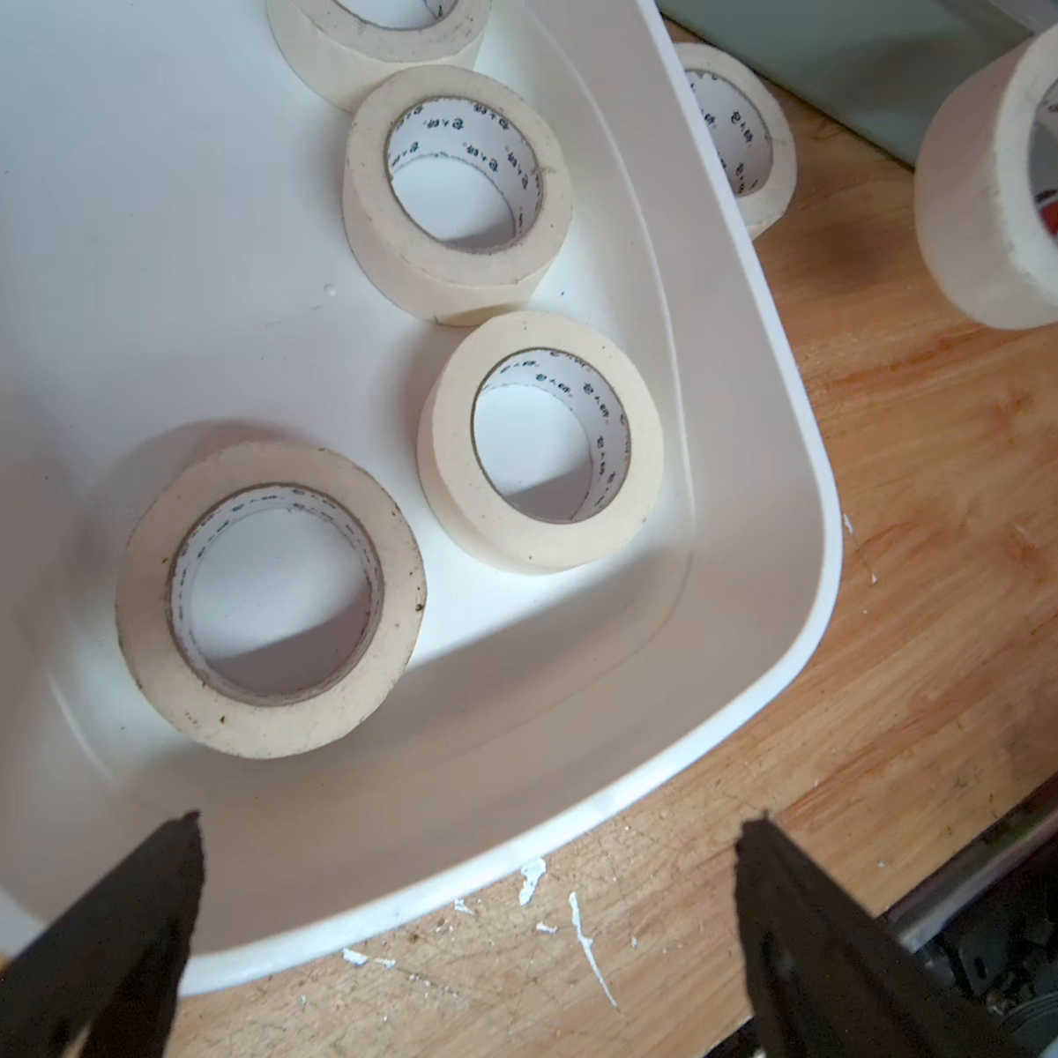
Can I get the width of the art tape roll at pixel (442,112)? Tell me briefly.
114 mm
